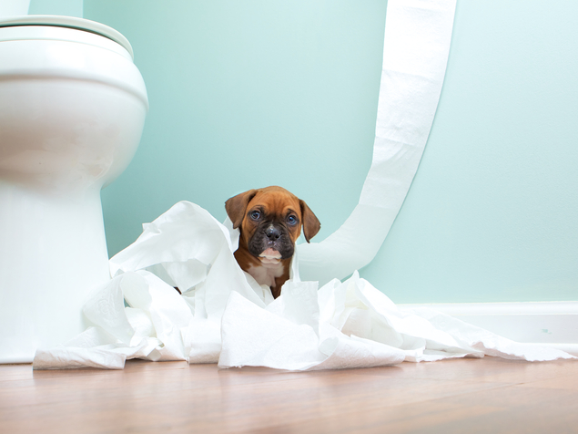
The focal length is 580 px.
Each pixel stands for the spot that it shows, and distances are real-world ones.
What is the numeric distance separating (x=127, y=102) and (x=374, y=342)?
623 millimetres

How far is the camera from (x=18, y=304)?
1.01 meters

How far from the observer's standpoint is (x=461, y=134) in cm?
123

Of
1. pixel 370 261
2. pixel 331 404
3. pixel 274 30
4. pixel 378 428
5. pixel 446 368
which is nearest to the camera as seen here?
pixel 378 428

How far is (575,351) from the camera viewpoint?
1.04 m

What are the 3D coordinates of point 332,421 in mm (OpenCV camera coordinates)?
(34, 161, 457)

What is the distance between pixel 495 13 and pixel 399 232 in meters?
0.50

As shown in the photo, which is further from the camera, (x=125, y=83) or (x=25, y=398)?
(x=125, y=83)

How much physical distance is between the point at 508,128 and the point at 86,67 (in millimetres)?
814

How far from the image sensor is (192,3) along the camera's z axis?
1.76 metres

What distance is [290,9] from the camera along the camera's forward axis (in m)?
1.53

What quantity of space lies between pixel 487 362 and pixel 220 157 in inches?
37.9

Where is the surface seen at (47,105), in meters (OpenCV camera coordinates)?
(-0.41, -0.19, 0.99)

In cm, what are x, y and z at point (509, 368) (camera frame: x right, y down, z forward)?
(31, 21, 82)

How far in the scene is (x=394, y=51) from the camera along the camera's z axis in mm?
1253

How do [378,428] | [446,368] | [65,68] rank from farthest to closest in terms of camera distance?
[65,68], [446,368], [378,428]

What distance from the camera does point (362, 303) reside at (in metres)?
1.04

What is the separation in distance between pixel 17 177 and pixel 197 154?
0.68 m

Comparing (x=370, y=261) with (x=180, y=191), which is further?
(x=180, y=191)

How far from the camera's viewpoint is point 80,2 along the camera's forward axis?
6.83ft

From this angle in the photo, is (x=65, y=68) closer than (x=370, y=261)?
Yes

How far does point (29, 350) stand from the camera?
3.26 ft

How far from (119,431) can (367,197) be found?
0.90 meters
